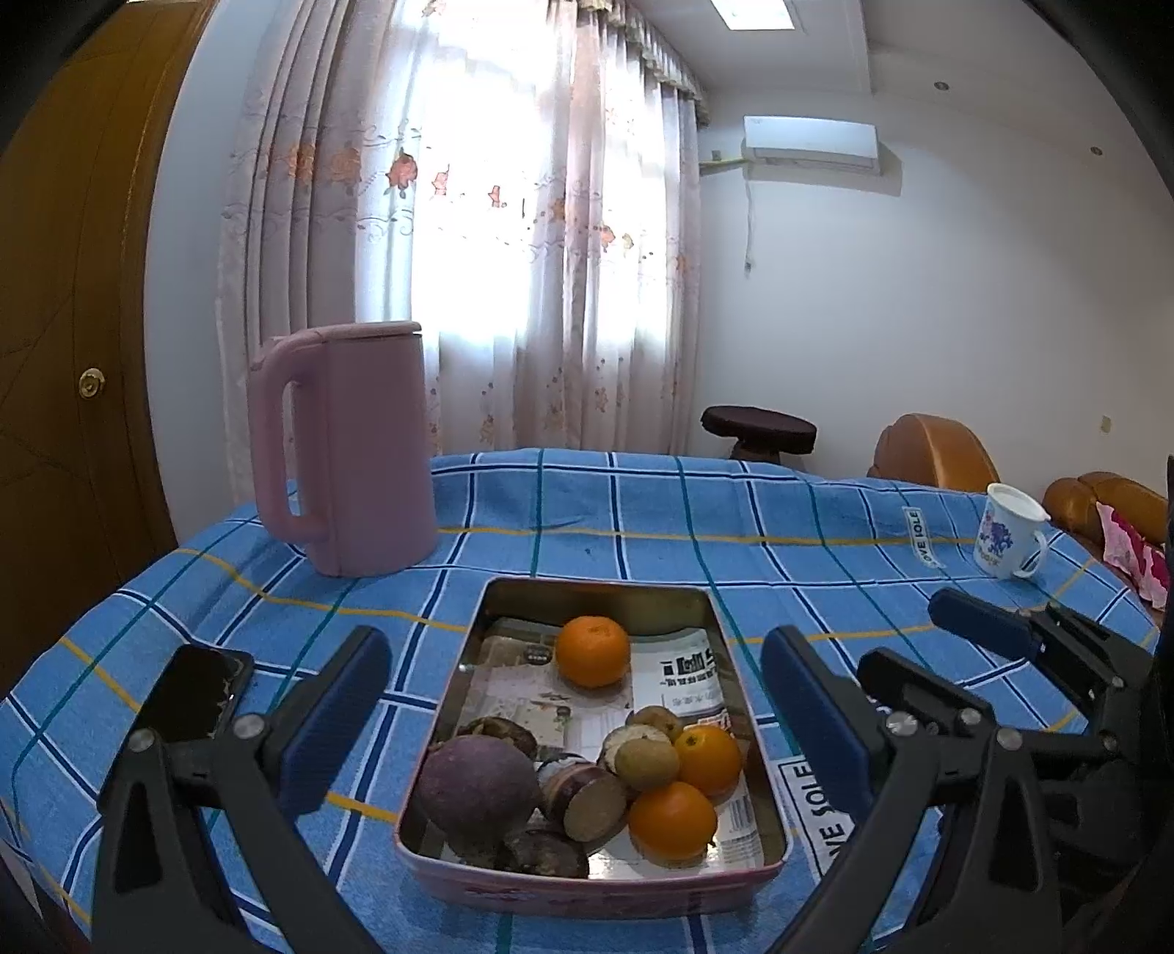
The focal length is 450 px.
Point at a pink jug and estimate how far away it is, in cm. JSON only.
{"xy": [356, 379], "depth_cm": 31.5}
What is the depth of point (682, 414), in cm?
249.4
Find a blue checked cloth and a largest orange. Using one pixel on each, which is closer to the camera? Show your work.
Blue checked cloth: pixel (780, 544), depth ≈ 44.2 cm
Largest orange: pixel (593, 650), depth ≈ 25.2 cm
Comparison: 25.2 < 44.2
Closer to the camera: largest orange
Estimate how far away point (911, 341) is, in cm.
186.7
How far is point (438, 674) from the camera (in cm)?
26.0
